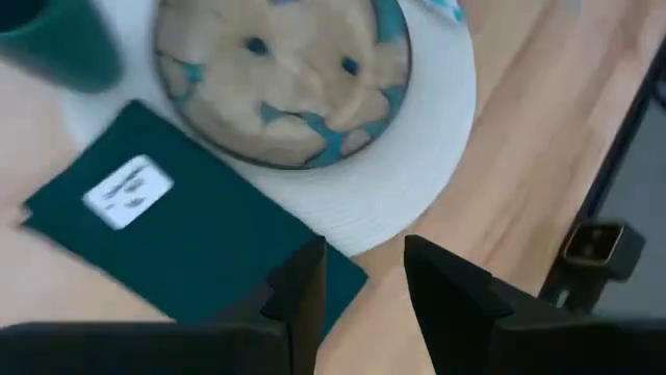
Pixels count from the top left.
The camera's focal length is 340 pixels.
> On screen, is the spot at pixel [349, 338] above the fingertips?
No.
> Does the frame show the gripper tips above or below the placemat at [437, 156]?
Below.
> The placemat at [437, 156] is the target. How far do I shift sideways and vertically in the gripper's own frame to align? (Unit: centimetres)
Right: 8.6 cm and down: 2.4 cm.
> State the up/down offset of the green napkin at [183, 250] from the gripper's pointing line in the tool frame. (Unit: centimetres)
Down: 7.8 cm.
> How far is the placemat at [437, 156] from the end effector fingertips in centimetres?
Roughly 23.3 cm.
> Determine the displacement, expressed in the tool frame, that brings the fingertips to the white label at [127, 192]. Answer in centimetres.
Left: 17.2 cm, down: 3.4 cm and forward: 14.6 cm.
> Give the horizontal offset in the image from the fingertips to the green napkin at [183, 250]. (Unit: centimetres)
Left: 12.9 cm.
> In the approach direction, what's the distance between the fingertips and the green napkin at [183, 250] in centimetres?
Roughly 13.3 cm.
